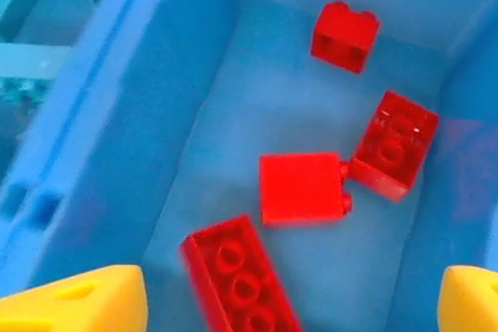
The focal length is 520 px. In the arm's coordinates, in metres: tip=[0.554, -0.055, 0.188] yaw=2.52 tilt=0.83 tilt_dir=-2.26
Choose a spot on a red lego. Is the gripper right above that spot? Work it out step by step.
Red lego: pixel (255, 327)
Spot straight below the gripper: (274, 299)
Error right in the picture ≈ -0.008 m
Error up in the picture ≈ -0.012 m
Picture right, in the arm's axes = (cos(yaw), sin(yaw)) = (cos(2.52), sin(2.52)) = (-0.813, 0.582)
Picture up, in the arm's axes = (-sin(yaw), cos(yaw)) = (-0.582, -0.813)
Move = error right × picture right + error up × picture up = -0.008 × (-0.813, 0.582) + (-0.012) × (-0.582, -0.813) = (0.013, 0.005) m
Goal = tip + move = (0.554, -0.055) + (0.013, 0.005) = (0.567, -0.050) m
Distance to move = √(0.013² + 0.005²) = 0.014 m
Lined up (within 0.02 m)? 0.014 < 0.02, so yes
